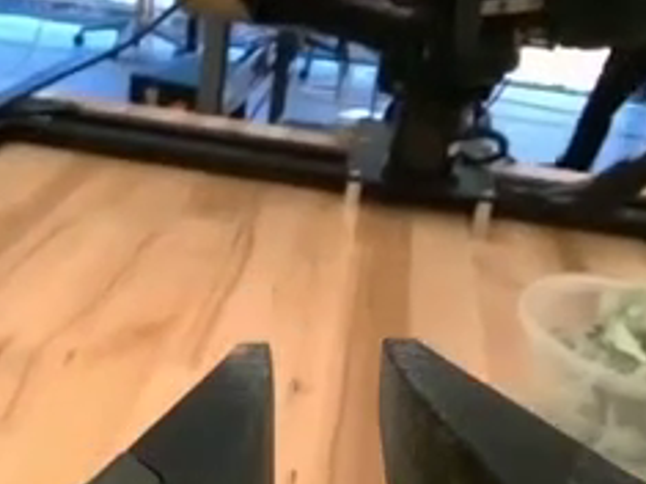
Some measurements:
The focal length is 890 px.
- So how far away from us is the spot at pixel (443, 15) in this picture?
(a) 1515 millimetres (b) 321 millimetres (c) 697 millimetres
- c
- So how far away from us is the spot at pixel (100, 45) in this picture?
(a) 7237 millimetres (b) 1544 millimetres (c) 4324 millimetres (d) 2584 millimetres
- c
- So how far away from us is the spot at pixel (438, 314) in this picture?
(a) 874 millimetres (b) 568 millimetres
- b
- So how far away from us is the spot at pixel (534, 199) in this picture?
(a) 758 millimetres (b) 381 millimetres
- a
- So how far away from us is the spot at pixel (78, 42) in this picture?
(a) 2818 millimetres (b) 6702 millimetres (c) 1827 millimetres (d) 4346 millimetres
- d
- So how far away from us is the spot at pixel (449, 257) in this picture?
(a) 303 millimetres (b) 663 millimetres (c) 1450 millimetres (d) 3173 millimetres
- b
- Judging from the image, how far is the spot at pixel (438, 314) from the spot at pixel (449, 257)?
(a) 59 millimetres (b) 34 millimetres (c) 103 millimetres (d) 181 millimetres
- c
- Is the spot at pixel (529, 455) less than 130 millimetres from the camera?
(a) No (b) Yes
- b
